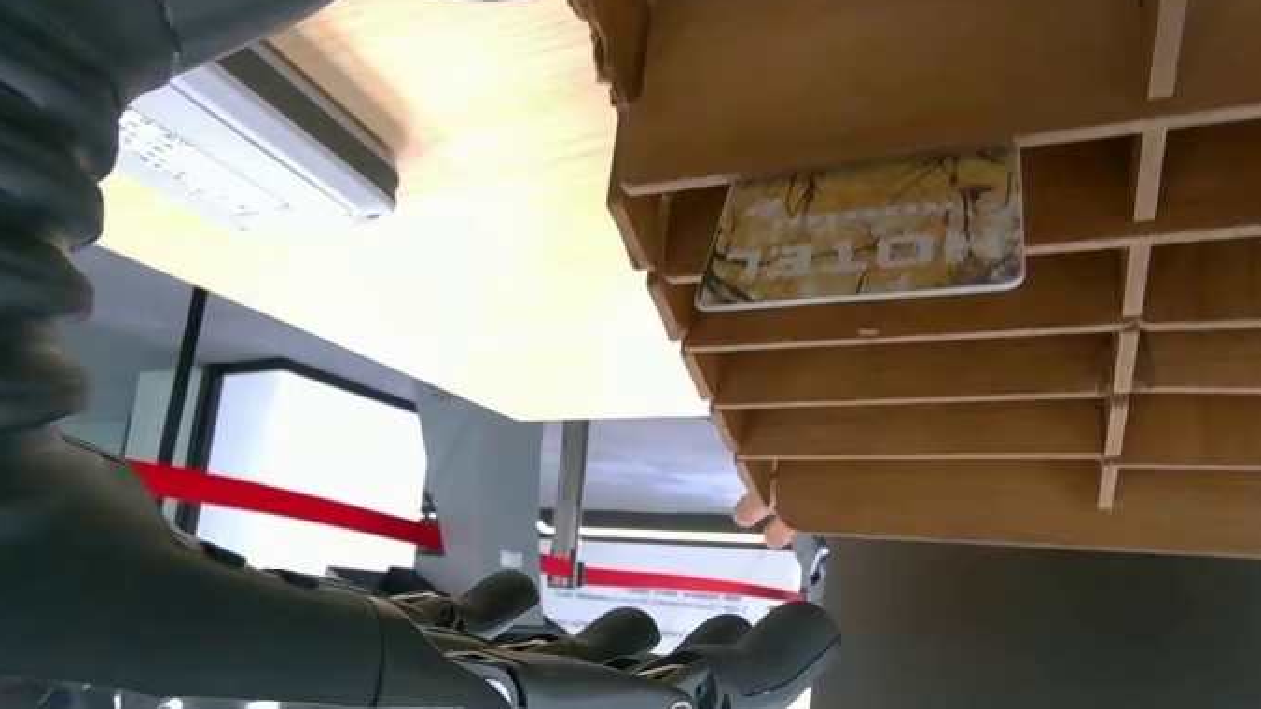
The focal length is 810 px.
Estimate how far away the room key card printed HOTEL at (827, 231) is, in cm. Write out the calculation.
True size: about 5.3 cm
Endpoints: (712, 239), (1023, 218)
Apparent size = sqrt((1023 - 712)^2 + (239 - 218)^2) = 312 px
Distance = focal length * true size / apparent size = 810 * 5.3 / 312 = 13.8 cm
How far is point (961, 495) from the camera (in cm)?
23.8
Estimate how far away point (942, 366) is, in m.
0.20
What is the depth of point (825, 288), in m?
0.14
